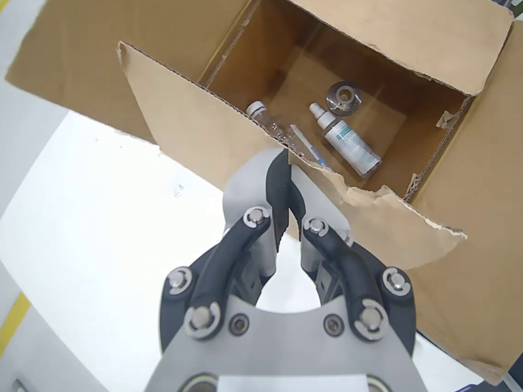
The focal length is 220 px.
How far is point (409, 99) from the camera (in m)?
0.359
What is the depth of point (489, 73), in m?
0.188
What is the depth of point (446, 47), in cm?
19.5
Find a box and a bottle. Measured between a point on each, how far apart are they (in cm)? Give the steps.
Box: at (345, 4), depth ≈ 20.8 cm
Bottle: at (338, 134), depth ≈ 33.3 cm
Difference across the image ≈ 10.9 cm
Depth difference = 33.3 - 20.8 = 12.5 cm
Straight-line distance = √(difference across the image² + depth difference²) = √(10.9² + 12.5²) = 16.6 cm
